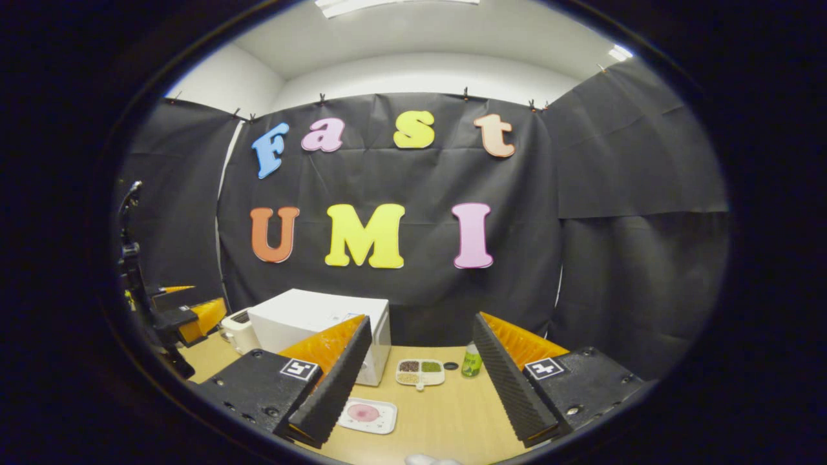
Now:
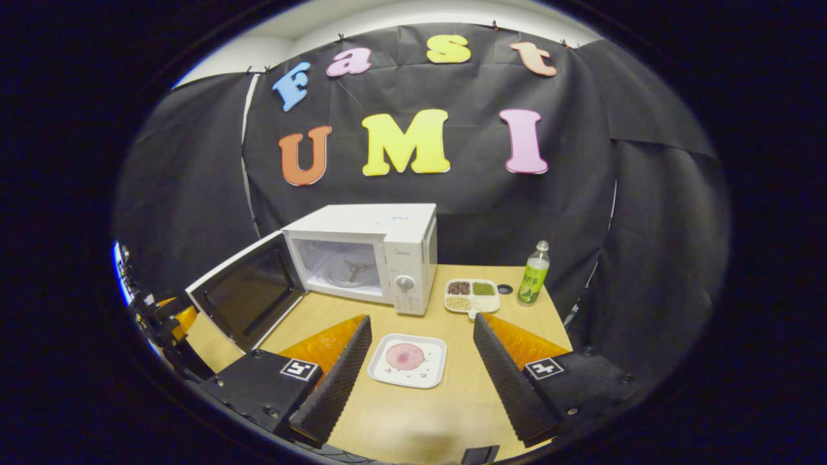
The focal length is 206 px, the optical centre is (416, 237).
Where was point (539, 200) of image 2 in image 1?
[486, 288]
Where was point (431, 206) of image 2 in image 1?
[384, 302]
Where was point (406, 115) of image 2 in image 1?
[367, 208]
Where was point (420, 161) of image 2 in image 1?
[377, 256]
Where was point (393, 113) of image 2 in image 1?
[356, 204]
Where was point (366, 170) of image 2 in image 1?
[328, 260]
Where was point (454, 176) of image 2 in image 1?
[407, 272]
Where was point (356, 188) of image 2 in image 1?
[319, 274]
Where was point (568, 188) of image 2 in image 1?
[514, 275]
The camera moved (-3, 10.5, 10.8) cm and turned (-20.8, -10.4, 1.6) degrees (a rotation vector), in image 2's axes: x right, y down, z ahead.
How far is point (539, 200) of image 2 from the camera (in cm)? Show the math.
Match in image 1: (486, 288)
Lens distortion: too large to triangulate
Depth by eye ≈ 67.5 cm
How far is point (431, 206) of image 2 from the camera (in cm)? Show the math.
Match in image 1: (384, 302)
Lens distortion: too large to triangulate
Depth by eye ≈ 66.5 cm
